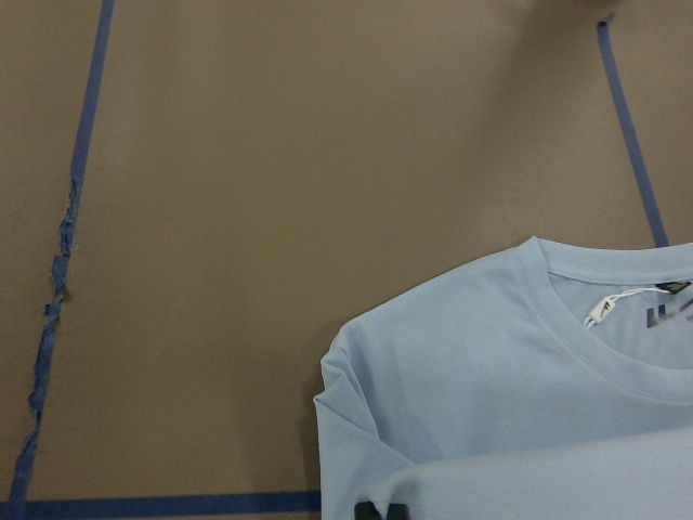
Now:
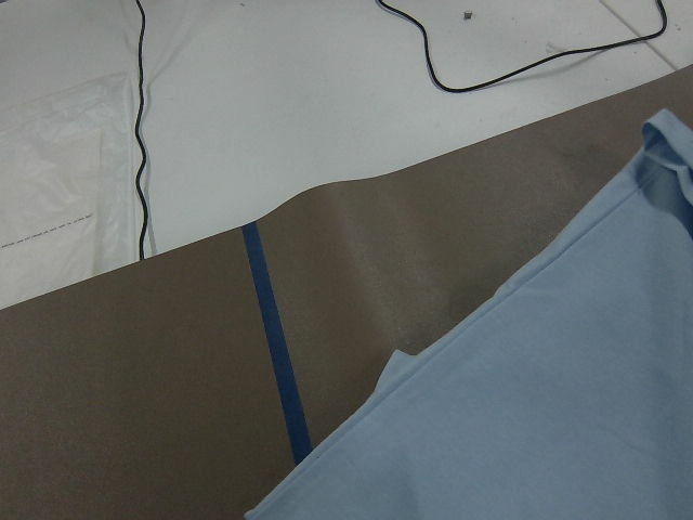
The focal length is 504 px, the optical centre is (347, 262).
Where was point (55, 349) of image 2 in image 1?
out of view
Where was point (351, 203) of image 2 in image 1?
out of view
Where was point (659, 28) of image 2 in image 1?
out of view
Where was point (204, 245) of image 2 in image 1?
out of view
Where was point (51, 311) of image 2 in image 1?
out of view
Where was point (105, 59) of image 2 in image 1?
out of view
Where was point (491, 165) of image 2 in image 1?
out of view
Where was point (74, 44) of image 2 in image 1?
out of view
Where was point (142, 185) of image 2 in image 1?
out of view
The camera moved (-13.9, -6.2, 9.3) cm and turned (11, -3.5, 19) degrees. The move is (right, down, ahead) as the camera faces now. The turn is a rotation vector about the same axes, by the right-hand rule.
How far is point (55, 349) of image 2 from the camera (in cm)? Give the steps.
Same point in image 1: out of view, so can't triangulate
Estimated depth ≈ 30.5 cm
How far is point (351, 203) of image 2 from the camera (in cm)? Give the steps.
Same point in image 1: out of view, so can't triangulate
Estimated depth ≈ 32.3 cm
